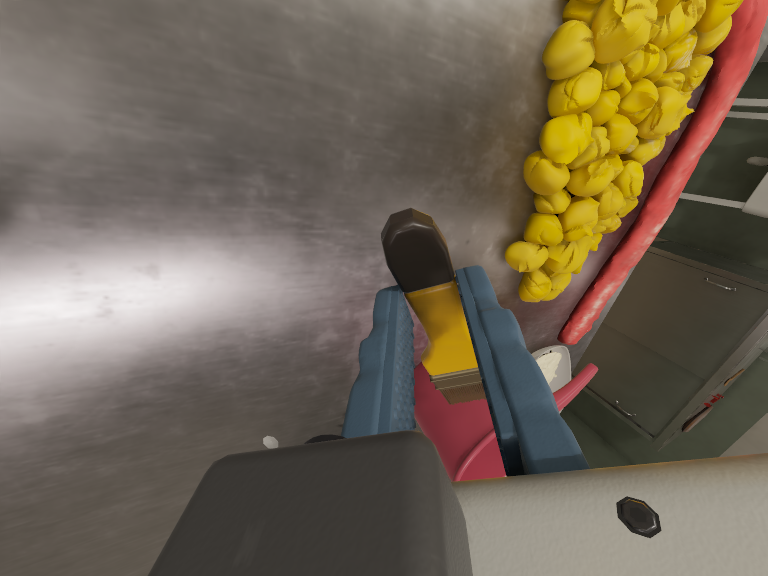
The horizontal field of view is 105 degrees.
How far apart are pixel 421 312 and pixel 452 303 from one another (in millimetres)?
15

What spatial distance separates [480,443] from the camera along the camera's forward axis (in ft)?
0.925

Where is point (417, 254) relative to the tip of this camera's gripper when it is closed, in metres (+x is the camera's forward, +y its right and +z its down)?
(-0.028, 0.001, -0.019)

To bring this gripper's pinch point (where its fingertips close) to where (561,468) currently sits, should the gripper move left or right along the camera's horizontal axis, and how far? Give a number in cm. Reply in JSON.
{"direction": "right", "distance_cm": 2.0}

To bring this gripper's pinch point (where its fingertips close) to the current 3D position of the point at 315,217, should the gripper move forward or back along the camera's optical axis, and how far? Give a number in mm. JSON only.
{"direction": "forward", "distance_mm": 92}

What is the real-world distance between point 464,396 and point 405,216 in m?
0.184

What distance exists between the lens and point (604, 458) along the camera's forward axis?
2.621 metres

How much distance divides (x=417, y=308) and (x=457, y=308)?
0.061 ft

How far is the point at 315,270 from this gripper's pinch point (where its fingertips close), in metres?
0.135

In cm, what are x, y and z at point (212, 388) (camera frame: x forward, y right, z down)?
(26.0, -15.0, 8.8)

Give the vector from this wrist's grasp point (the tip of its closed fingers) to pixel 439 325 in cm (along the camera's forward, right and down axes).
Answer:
(1.1, 1.6, 1.2)

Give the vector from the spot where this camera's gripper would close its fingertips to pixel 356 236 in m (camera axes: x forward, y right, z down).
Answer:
(0.116, -0.034, -0.050)

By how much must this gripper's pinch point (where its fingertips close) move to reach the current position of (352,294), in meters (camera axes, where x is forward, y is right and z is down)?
(0.143, -0.041, -0.001)

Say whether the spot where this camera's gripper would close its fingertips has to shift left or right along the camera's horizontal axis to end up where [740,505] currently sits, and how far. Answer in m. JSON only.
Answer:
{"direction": "right", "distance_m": 0.031}

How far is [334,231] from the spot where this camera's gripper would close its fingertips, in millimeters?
128

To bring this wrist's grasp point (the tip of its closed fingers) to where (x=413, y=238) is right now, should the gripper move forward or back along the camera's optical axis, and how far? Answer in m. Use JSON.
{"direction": "back", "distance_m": 0.034}

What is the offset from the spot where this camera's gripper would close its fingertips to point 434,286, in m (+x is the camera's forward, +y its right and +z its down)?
(-0.012, 0.010, -0.007)

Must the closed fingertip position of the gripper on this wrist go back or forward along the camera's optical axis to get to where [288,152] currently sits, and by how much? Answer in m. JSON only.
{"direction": "forward", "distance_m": 0.062}

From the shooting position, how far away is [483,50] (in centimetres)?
22.5

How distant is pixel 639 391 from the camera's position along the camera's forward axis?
2065 mm
